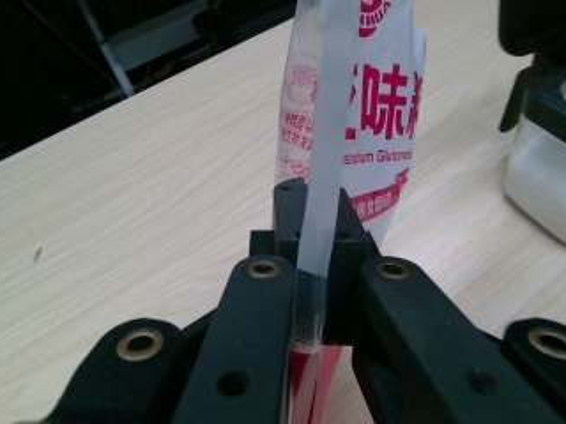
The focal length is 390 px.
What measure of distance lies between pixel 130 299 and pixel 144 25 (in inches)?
58.85

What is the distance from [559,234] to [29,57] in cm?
162.5

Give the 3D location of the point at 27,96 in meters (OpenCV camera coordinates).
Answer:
(-0.958, -0.434, 1.422)

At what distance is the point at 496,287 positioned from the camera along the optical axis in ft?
0.734

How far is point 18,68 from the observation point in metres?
1.348

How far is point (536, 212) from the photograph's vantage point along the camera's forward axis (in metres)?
0.238

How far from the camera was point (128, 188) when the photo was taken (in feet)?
1.208

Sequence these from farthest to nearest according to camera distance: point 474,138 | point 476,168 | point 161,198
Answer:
point 161,198 → point 474,138 → point 476,168

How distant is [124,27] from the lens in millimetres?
1600

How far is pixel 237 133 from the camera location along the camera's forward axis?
394 millimetres

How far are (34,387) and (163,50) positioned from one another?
146.8 centimetres

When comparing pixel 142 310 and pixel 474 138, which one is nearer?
pixel 142 310

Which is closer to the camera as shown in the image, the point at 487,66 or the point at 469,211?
the point at 469,211

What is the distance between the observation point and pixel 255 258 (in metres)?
0.081

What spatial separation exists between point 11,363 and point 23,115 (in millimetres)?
1534

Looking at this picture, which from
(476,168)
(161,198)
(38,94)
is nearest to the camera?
(476,168)

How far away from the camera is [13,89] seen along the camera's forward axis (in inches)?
54.75

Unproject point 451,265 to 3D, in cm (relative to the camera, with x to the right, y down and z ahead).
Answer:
(10.5, 3.4, 23.9)

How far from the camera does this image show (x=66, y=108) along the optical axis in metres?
1.480

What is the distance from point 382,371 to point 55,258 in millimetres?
324

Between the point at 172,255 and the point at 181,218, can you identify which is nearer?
the point at 172,255

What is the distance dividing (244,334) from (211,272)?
0.222 metres

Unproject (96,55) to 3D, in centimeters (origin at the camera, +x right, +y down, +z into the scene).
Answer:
(-77.4, -64.9, 157.8)
